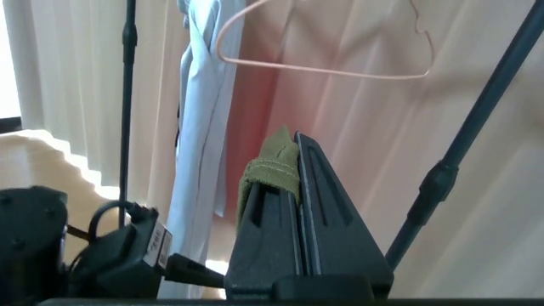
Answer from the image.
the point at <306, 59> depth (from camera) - 55.1 centimeters
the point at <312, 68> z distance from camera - 55.2 centimeters
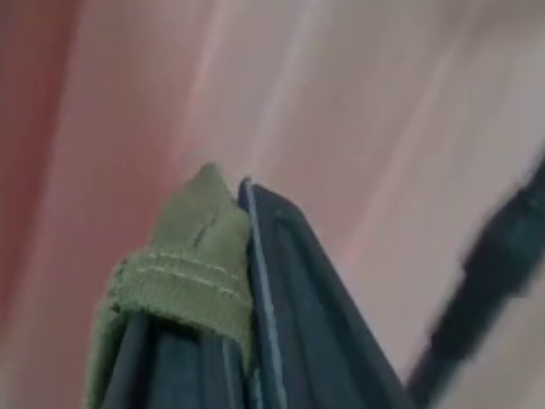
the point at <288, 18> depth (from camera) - 52.0 centimeters
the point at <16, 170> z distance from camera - 62.3 centimeters
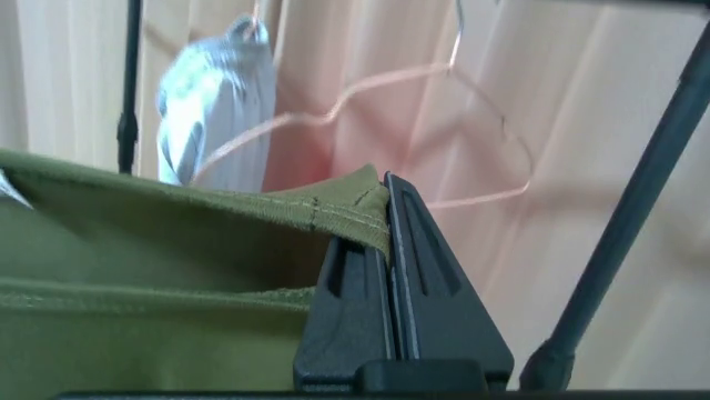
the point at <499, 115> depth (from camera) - 42.5 centimeters
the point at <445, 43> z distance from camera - 44.1 centimeters
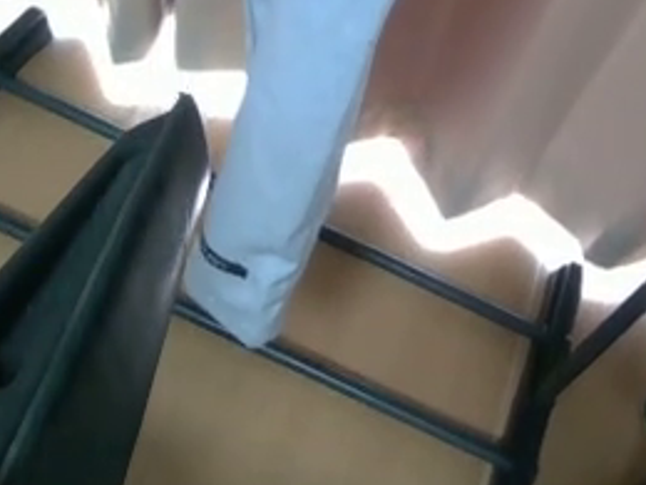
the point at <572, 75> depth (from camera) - 75.3 centimeters
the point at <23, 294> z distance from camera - 11.6 centimeters
